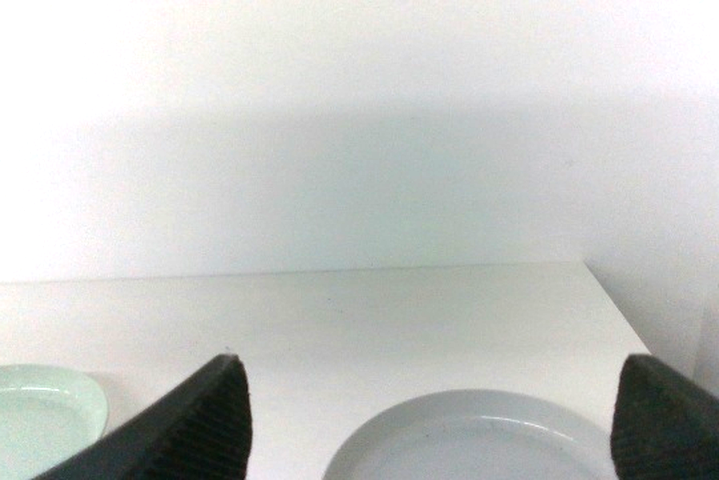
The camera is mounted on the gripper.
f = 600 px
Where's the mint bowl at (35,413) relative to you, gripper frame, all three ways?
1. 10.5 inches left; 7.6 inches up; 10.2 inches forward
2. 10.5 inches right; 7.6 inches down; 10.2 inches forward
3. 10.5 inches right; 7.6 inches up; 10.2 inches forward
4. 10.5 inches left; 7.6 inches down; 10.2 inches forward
4
